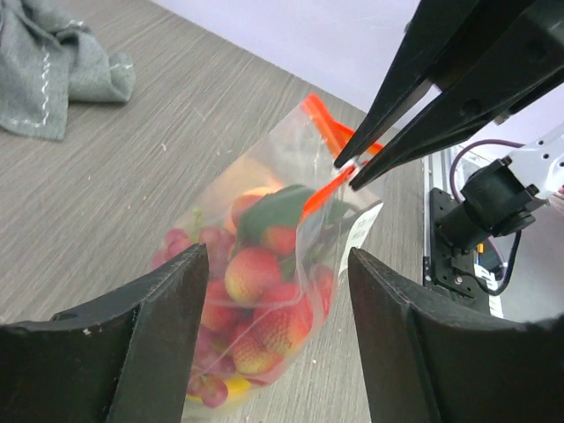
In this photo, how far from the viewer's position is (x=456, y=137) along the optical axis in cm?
19.6

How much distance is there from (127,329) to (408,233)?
0.504 m

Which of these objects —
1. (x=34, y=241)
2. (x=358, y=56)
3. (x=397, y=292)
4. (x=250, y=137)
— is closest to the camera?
(x=397, y=292)

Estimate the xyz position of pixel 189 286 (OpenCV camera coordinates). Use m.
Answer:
(-0.032, 0.025, 0.118)

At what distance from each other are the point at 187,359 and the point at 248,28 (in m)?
0.713

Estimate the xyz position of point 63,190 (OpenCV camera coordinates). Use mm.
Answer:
(-235, -24, 367)

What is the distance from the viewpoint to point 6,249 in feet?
1.030

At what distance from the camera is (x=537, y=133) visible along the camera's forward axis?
0.699 meters

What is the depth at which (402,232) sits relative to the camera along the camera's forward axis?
0.520 m

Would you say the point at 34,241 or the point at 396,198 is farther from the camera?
the point at 396,198

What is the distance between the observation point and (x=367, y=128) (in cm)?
18.3

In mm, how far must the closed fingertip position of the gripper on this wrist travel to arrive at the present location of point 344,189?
79

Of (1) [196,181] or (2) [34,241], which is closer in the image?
(2) [34,241]

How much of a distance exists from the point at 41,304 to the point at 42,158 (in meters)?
0.173

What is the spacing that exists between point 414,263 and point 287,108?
331 mm

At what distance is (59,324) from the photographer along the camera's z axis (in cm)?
6.1

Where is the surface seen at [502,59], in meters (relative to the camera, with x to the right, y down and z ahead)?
(0.083, -0.058, 0.128)

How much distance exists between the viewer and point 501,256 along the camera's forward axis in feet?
1.821

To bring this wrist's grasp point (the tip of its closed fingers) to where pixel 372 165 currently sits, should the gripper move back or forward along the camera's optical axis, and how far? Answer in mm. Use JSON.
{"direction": "forward", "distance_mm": 39}

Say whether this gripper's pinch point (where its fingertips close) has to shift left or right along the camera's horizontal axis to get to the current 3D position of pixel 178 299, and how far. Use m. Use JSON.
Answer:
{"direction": "left", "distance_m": 0.030}

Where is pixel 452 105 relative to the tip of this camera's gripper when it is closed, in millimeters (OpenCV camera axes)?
(78, -65, 2)

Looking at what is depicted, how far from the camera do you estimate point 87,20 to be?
55.0cm

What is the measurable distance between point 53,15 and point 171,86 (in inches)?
6.57

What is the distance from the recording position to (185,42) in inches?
24.15

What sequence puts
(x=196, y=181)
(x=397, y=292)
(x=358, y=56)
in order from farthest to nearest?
(x=358, y=56) → (x=196, y=181) → (x=397, y=292)

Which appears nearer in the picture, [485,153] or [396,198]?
[396,198]

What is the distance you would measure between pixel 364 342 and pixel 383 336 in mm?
24
